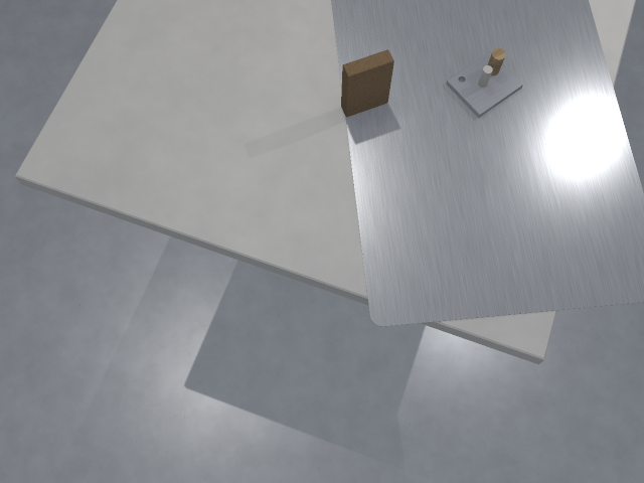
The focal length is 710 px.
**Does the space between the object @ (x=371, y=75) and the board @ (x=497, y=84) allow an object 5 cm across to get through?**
Yes.

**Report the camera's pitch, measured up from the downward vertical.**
~21 degrees.

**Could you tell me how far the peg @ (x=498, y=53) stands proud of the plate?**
~4 cm.

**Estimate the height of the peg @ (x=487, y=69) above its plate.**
~3 cm.

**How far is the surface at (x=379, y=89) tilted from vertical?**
~0 degrees.

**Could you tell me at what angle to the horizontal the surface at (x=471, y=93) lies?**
~0 degrees.

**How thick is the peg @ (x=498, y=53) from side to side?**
~2 cm.

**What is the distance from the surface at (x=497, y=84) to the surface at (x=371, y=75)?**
~19 cm.

